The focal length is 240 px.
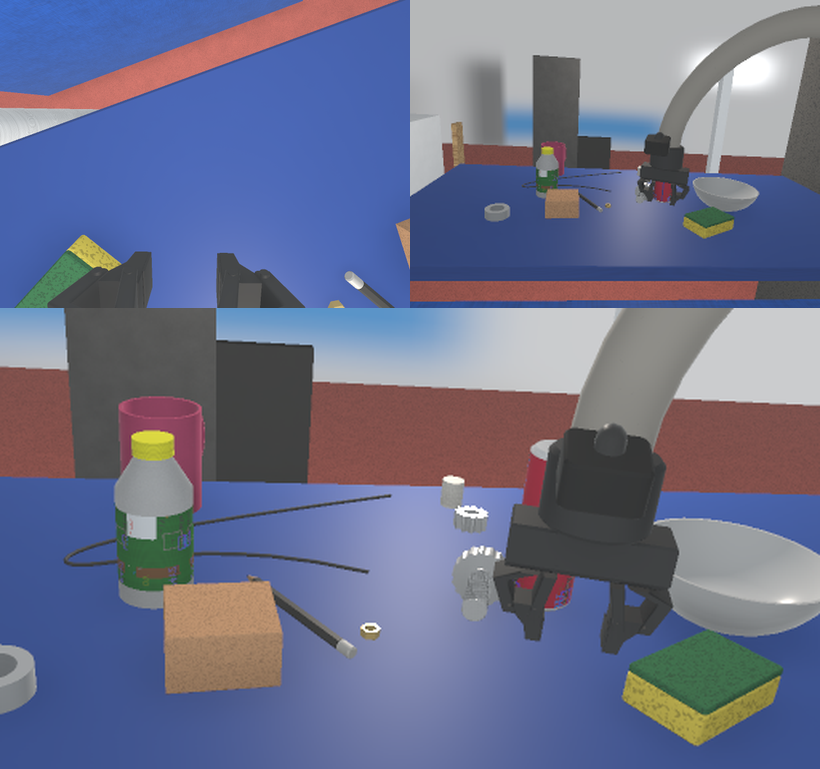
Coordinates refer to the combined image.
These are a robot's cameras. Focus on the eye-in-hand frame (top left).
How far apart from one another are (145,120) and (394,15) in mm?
208

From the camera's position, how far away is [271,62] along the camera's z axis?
0.615 ft

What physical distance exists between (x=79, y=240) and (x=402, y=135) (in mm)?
285

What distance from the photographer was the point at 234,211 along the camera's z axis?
209 millimetres

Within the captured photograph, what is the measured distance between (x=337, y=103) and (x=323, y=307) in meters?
0.190

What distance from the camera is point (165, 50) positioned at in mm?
1036

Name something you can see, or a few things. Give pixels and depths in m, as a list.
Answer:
- sponge (68, 272): 0.184 m

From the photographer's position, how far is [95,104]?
1.100 meters

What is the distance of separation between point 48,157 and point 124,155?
0.209 feet

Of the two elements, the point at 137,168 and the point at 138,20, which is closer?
the point at 137,168

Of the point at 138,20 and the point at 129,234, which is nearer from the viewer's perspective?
the point at 129,234

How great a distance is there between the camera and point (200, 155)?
0.200m

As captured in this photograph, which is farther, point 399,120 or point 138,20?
point 138,20

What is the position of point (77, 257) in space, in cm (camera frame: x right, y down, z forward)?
(-9.9, 8.1, 18.7)

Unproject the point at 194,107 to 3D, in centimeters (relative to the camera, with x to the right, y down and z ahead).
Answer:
(-0.8, -3.8, 19.3)

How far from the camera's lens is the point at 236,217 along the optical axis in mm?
210

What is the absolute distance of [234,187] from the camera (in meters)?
0.205

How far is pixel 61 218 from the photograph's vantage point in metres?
0.209
